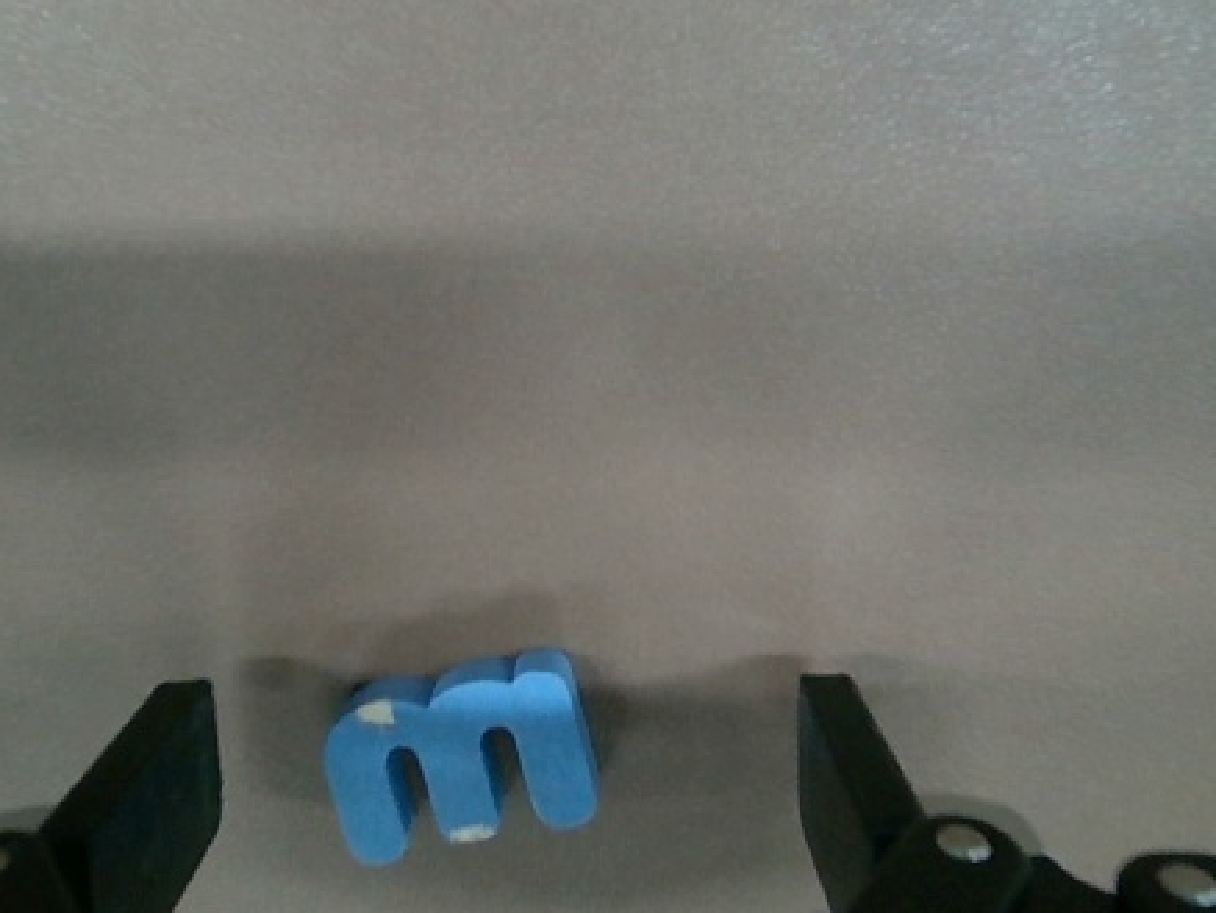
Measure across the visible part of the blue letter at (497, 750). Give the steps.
Physical size ≈ 3.7 cm
Edges: (329, 782), (588, 734)
Size in pixels = √((588 - 329)² + (782 - 734)²) = 263 px
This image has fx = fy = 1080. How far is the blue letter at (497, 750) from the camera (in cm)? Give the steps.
Distance from the camera = focal length · physical size / size in pixels = 1080 · 3.7 / 263 = 15.2 cm
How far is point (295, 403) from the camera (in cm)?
15.0
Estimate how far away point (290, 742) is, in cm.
15.6
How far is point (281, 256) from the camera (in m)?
0.148
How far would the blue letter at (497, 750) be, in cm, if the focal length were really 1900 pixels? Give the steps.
Distance from the camera = focal length · physical size / size in pixels = 1900 · 3.7 / 263 = 26.7 cm
